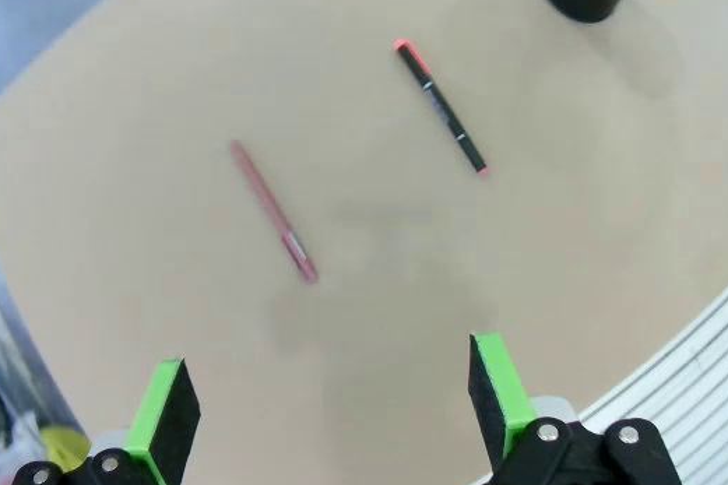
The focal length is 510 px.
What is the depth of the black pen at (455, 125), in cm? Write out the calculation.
Physical size ≈ 13.7 cm
Opposite edges: (399, 41), (487, 172)
Size in the image = √((487 - 399)² + (172 - 41)²) = 158 px
Distance from the camera = focal length · physical size / size in the image = 510 · 13.7 / 158 = 44.2 cm
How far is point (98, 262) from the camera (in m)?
0.465
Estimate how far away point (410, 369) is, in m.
0.413
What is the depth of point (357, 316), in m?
0.423
